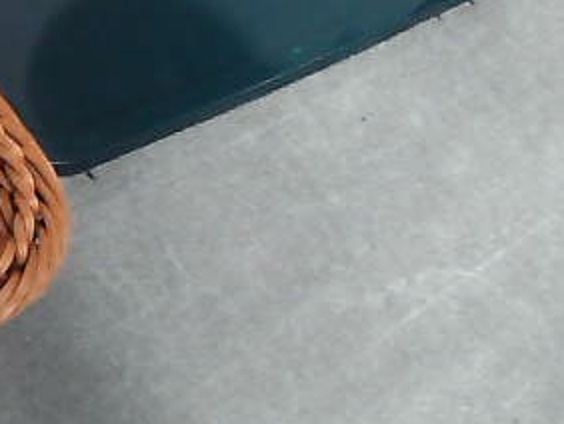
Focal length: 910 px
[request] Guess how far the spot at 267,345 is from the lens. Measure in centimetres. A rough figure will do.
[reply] 33 centimetres
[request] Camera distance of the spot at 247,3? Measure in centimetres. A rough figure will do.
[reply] 40 centimetres
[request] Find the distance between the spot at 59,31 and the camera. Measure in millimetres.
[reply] 359 millimetres
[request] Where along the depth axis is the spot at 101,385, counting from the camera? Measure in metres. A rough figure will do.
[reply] 0.31 metres
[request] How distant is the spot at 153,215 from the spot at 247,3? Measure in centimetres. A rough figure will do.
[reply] 11 centimetres
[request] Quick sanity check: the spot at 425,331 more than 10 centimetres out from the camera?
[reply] yes
